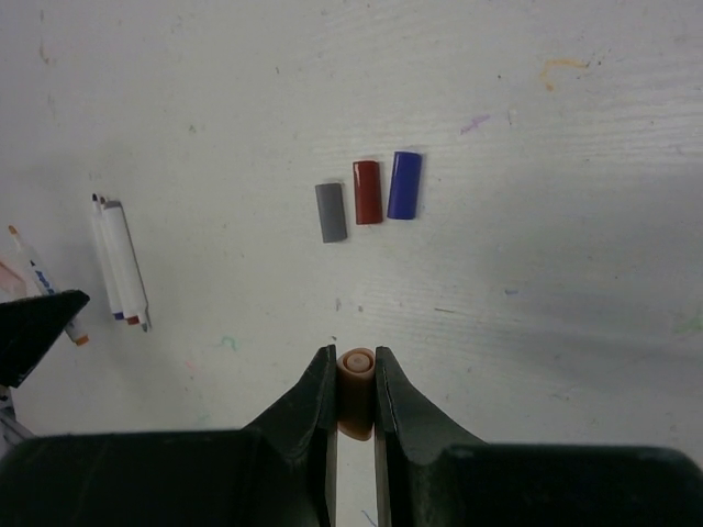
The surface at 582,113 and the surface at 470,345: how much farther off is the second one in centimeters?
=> 4
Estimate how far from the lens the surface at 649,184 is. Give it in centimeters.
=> 15
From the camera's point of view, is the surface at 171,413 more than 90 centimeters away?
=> No
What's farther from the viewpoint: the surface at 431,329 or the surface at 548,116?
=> surface at 431,329
